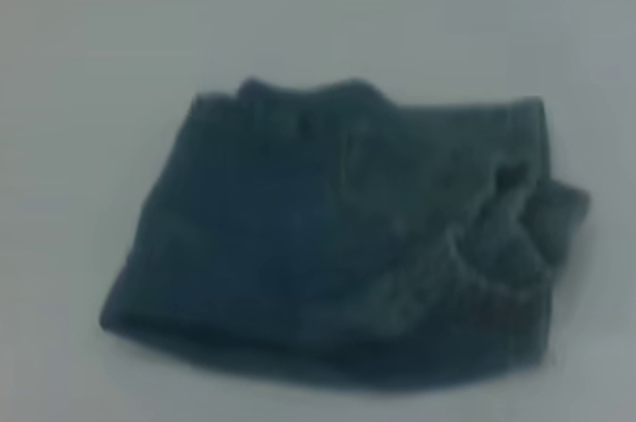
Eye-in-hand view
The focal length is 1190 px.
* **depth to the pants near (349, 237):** 68.9 centimeters
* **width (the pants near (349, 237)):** 26.4 centimeters
